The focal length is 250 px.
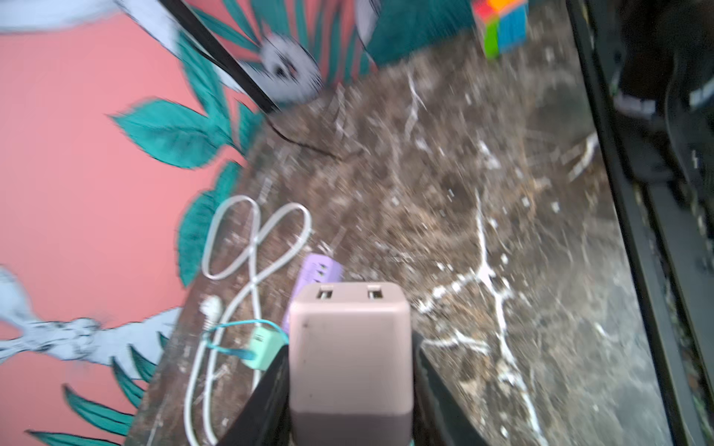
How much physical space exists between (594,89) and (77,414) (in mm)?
909

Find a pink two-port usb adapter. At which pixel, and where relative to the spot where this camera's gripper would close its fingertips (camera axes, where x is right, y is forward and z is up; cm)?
[347, 332], offset (-0.1, -1.8, 1.7)

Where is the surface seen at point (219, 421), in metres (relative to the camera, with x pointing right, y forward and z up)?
(-0.194, 0.369, -0.283)

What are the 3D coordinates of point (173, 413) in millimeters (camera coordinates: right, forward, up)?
(-301, 423, -314)

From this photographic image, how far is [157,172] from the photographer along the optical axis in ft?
1.865

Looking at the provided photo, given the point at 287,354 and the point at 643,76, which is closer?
the point at 287,354

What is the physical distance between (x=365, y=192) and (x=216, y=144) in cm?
49.6

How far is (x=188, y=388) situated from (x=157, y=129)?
512 mm

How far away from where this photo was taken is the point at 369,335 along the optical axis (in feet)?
0.252

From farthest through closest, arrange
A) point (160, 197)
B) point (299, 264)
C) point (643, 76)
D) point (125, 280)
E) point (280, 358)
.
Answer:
point (160, 197), point (125, 280), point (299, 264), point (643, 76), point (280, 358)

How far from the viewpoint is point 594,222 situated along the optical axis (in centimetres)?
24.2

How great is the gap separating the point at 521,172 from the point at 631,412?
217mm

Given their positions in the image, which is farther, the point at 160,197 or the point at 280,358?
the point at 160,197

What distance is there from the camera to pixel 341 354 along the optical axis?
0.077 meters

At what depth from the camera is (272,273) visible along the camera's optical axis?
17.68 inches

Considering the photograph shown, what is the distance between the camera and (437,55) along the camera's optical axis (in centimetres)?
47.2

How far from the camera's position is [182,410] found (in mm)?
417

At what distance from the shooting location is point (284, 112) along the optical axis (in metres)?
0.712
